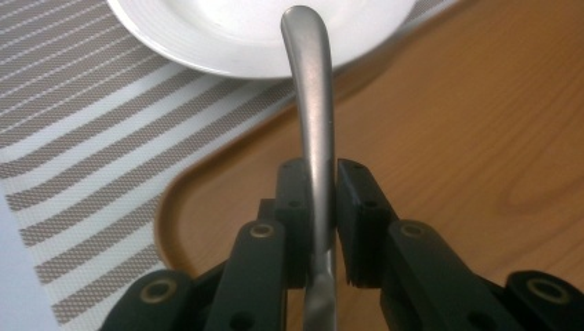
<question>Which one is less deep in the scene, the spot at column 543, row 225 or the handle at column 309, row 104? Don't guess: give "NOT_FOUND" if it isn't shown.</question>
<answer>The handle at column 309, row 104.</answer>
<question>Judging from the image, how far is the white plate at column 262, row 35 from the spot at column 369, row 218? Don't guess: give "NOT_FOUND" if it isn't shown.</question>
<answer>169 mm.</answer>
